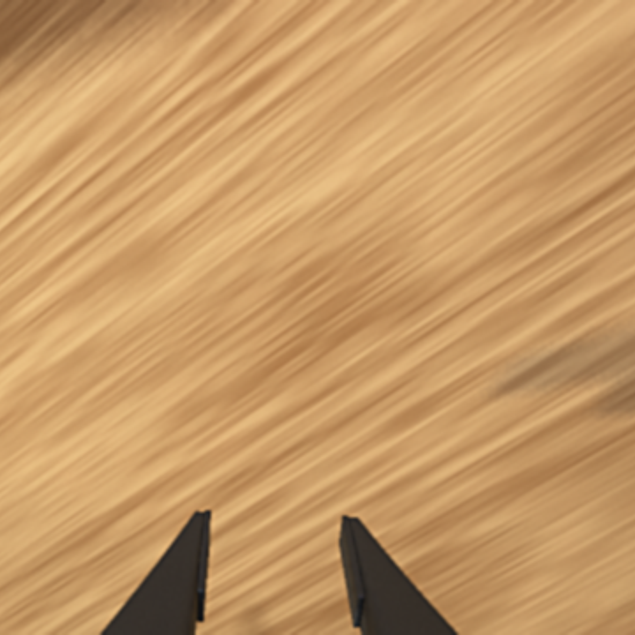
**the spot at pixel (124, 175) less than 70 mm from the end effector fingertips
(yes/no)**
no

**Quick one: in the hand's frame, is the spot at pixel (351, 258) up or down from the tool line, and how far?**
54 mm up

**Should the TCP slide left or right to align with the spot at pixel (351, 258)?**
right

